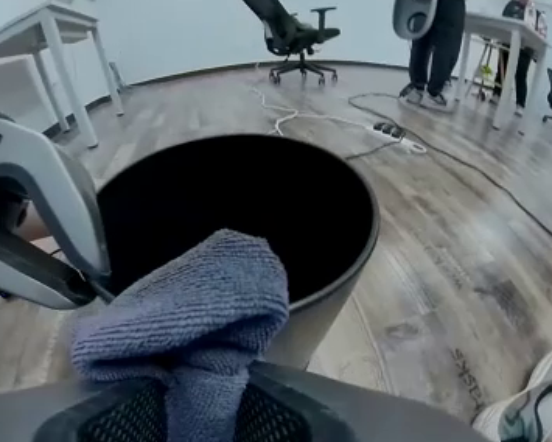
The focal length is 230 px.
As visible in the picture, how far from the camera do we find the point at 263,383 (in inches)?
2.80

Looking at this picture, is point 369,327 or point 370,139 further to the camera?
point 370,139

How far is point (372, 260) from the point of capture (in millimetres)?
461

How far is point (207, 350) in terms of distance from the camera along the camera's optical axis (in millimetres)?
71

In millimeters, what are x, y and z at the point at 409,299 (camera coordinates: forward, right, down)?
(396, 237, 127)

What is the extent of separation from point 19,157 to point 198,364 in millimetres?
137

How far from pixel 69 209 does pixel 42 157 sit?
3.3 cm

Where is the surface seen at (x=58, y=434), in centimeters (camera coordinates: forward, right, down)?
(2.6, -4.6, 5.1)

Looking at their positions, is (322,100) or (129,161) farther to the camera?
(322,100)

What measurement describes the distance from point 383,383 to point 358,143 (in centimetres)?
81.8

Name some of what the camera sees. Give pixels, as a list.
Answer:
- cloth (190, 302)

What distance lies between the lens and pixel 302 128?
103.4 centimetres

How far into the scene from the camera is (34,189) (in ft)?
0.265

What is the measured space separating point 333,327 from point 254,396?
0.311 meters

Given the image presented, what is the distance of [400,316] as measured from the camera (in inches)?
14.58

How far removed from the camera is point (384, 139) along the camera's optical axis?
36.08 inches

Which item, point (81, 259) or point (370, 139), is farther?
point (370, 139)

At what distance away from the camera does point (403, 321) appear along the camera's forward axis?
1.194 ft
